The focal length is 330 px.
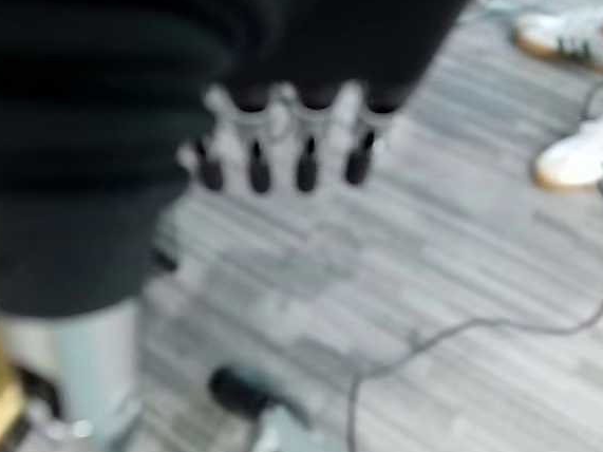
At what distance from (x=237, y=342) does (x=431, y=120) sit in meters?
0.705

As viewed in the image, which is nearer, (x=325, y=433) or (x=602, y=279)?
(x=325, y=433)

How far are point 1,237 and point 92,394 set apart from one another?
0.203 feet

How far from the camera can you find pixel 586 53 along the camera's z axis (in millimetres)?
950

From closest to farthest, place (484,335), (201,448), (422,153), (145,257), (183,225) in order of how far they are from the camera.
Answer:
(145,257) < (201,448) < (484,335) < (183,225) < (422,153)

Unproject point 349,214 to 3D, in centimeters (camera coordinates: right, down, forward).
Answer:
(10.5, -2.4, 74.4)

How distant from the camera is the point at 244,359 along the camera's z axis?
0.605m

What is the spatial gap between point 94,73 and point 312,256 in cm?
62.7

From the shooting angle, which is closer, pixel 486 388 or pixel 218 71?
pixel 218 71

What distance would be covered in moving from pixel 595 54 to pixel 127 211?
1.285m

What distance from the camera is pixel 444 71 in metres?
0.947

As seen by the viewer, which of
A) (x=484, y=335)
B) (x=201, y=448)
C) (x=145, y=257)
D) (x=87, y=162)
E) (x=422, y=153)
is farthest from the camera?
(x=422, y=153)

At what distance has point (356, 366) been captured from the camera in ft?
1.984

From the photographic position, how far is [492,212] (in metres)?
0.754

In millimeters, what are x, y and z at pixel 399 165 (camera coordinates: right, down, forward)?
(231, -142, 806)

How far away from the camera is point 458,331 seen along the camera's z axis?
638mm

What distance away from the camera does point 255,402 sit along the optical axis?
1.816ft

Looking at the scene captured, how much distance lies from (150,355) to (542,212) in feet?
2.852

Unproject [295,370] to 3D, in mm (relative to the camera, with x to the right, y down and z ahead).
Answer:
(-12, 266, 599)

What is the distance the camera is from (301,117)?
16.1cm

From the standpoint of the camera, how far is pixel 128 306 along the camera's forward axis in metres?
0.124

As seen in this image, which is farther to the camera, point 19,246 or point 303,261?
point 303,261

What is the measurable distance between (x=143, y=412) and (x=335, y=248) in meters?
0.472
